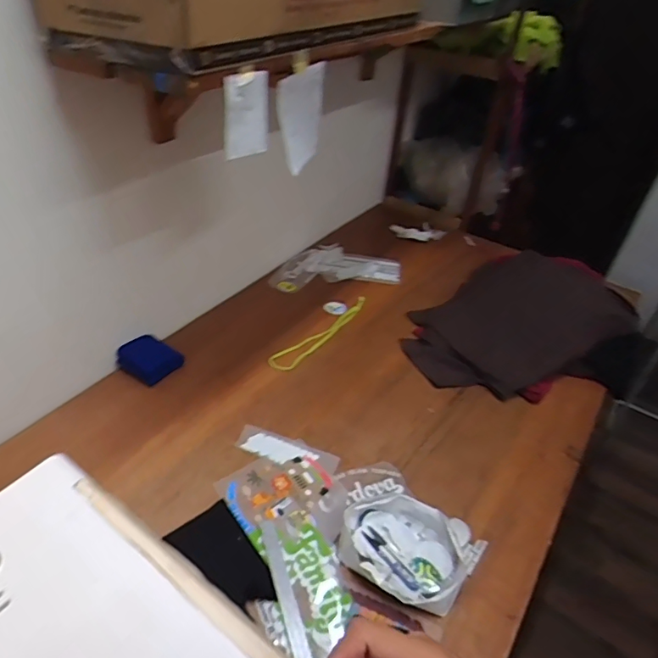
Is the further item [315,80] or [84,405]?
[84,405]

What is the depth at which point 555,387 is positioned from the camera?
1.202m

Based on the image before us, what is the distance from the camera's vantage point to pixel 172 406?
1.017 metres

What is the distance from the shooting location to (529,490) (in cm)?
100.4

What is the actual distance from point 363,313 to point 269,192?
17.03 inches

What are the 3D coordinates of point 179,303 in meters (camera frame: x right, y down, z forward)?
(-0.380, -0.062, 1.240)

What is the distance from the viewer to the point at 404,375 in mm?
1201

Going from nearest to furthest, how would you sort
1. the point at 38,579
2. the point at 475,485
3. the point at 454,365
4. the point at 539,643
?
1. the point at 38,579
2. the point at 475,485
3. the point at 454,365
4. the point at 539,643

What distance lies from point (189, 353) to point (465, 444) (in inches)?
24.91

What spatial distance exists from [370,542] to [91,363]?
715 mm

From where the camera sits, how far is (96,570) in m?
0.610

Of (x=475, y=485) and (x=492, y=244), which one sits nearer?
(x=475, y=485)

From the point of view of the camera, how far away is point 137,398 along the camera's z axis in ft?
3.420

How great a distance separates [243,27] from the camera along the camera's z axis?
0.614 m

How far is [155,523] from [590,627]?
4.922ft

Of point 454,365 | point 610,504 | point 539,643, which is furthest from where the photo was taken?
point 610,504

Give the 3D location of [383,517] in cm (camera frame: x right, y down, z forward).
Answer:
(9.2, 32.8, 88.3)

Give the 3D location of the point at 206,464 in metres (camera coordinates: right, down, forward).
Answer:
(-0.236, 0.259, 0.944)

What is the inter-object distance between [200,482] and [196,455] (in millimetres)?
57

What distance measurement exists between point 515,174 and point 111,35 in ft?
6.067

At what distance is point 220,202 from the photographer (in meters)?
1.293

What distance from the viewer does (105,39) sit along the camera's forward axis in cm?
61.4

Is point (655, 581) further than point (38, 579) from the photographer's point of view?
Yes
